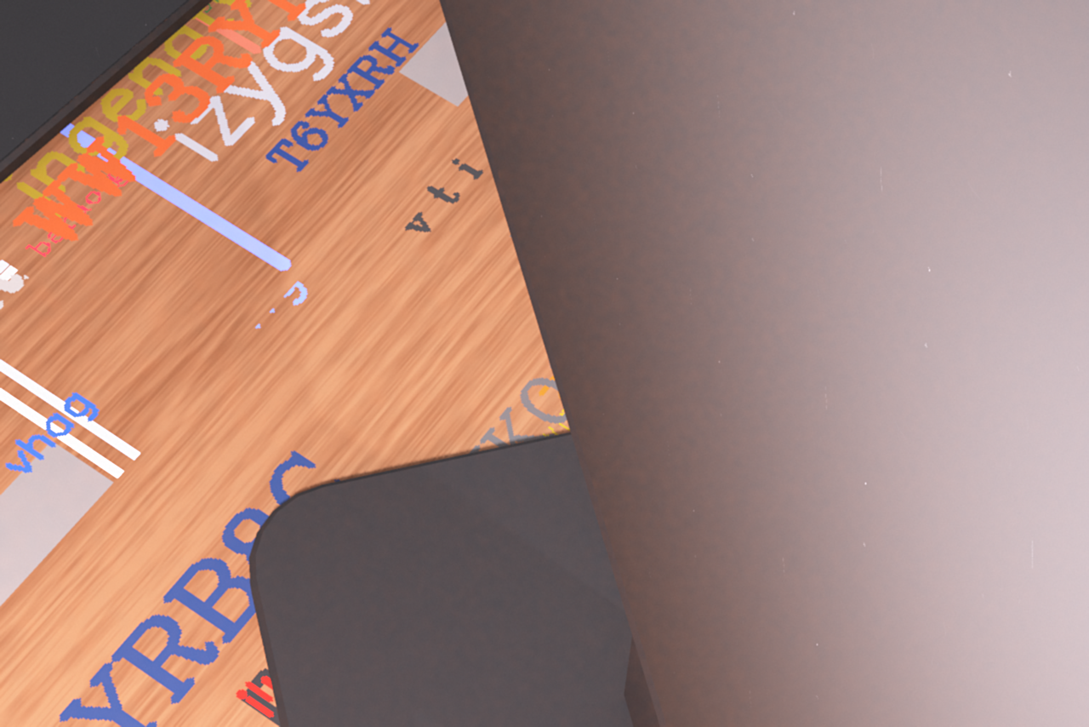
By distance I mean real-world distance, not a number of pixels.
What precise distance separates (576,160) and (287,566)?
7.98 inches

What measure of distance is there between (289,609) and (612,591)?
8.8cm

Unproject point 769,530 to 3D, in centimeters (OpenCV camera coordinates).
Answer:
(3.8, 2.8, 40.8)

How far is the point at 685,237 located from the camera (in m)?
0.425

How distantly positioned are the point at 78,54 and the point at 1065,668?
0.540 metres

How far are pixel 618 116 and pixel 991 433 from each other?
184 millimetres

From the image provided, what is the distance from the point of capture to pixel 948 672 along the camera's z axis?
0.324 meters

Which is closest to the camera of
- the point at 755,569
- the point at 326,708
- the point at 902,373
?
the point at 902,373

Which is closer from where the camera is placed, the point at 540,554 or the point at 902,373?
the point at 902,373

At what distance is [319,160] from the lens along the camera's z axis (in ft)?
2.471

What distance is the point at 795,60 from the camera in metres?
0.336

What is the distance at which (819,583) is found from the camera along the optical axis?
38.2 cm

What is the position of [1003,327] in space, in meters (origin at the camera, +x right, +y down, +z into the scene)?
(0.052, -0.004, 0.276)

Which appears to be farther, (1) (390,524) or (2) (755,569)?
(1) (390,524)

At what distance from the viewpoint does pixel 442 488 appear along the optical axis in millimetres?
684

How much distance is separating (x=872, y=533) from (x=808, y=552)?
3.9 cm

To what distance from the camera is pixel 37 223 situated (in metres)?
0.738

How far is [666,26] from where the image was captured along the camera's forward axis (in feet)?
1.334

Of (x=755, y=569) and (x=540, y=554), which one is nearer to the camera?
(x=755, y=569)

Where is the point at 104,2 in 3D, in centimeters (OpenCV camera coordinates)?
(-13.9, -11.4, 77.2)

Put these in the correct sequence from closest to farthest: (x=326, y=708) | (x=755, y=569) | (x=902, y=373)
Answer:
(x=902, y=373)
(x=755, y=569)
(x=326, y=708)

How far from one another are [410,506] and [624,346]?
0.633 ft

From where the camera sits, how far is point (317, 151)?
755 mm
